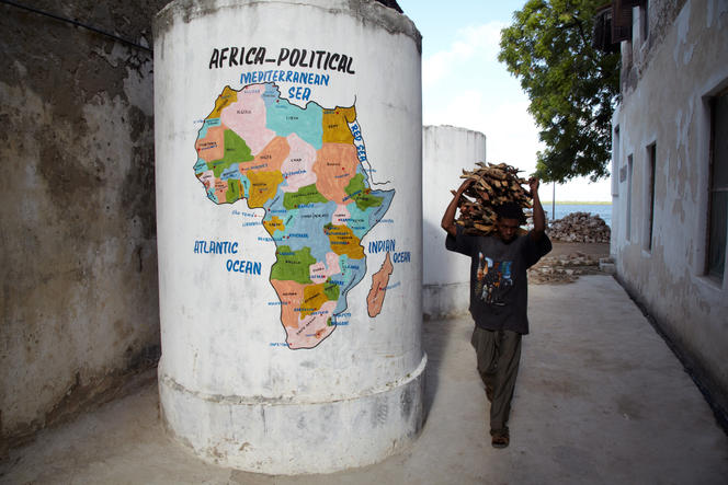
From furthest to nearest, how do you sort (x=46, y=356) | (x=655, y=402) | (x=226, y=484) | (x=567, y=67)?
(x=567, y=67) → (x=655, y=402) → (x=46, y=356) → (x=226, y=484)

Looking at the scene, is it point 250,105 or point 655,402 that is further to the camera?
point 655,402

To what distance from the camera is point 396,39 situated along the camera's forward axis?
341 cm

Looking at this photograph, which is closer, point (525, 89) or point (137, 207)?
point (137, 207)

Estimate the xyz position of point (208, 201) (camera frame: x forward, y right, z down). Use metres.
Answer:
(3.22, -1.02, -0.27)

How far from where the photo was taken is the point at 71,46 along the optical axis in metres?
3.84

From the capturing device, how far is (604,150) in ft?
59.7

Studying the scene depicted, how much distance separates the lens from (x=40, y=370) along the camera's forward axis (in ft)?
12.1

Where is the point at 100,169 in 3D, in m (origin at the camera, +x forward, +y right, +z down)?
(4.13, -2.23, -0.62)

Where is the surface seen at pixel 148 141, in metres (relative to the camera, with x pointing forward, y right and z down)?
(4.61, -2.03, -0.95)

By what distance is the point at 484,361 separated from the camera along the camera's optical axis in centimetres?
392

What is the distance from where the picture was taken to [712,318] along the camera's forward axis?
4762 millimetres

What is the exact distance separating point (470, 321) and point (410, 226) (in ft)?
14.1

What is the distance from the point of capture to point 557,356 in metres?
5.77

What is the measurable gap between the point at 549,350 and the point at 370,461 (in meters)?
3.45

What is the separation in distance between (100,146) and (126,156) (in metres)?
0.28

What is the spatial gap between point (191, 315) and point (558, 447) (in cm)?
285

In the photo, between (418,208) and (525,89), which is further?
(525,89)

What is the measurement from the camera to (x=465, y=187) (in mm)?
3912

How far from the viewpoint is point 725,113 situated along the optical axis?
4922 millimetres

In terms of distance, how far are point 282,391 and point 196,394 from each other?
63 cm

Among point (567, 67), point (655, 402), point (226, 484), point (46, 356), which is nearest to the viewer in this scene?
point (226, 484)

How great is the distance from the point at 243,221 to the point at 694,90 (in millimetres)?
5352
